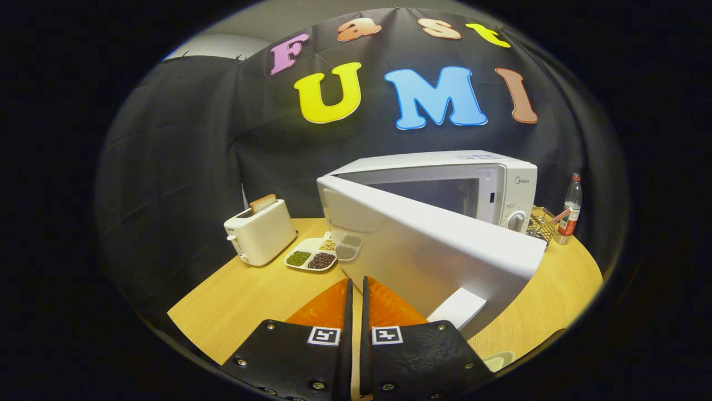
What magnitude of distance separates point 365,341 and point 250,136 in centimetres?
98.9

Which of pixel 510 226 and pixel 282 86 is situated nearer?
pixel 510 226

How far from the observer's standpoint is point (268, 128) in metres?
0.696

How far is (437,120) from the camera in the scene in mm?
520

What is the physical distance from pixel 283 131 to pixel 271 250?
22.65 inches

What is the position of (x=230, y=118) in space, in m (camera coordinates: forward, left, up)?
(0.687, 0.714, 0.557)

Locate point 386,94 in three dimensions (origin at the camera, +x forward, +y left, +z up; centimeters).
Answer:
(53.7, -9.2, 47.2)

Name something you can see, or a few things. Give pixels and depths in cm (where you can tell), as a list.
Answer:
- wire basket (541, 226)
- wooden table (245, 301): 30.5 cm
- plastic bottle (569, 226)
- divided white plate (312, 258): 45.3 cm
- white toaster (259, 231): 43.6 cm
- white microwave (503, 192): 22.2 cm

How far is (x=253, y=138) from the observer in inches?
28.54

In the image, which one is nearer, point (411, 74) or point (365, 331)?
point (365, 331)

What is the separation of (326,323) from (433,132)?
0.653 m

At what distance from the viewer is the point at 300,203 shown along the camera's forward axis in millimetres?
794

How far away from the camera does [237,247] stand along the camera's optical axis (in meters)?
0.415

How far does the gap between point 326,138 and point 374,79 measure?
1.093 feet

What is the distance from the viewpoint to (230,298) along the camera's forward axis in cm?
30.9

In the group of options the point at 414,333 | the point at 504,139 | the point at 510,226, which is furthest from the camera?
the point at 504,139

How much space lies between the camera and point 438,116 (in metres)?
0.513

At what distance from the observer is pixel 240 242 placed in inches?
15.89
